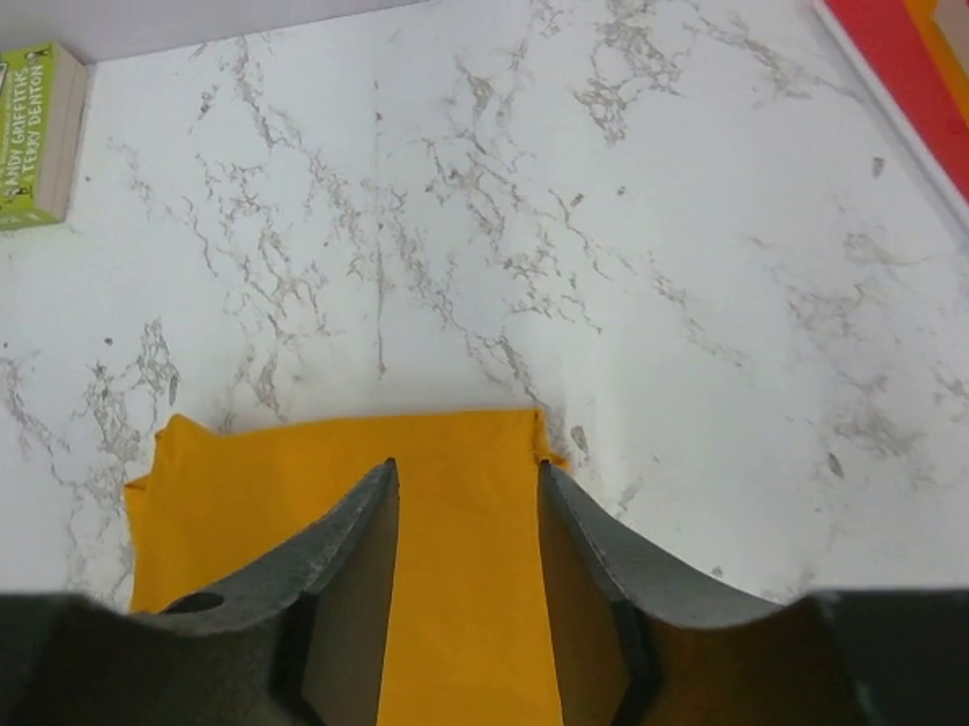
How far does the mustard cloth at pixel (469, 694) sit from the gripper fingertips? Use inches. Round it.
=> The mustard cloth at pixel (469, 694) is 7 in away.
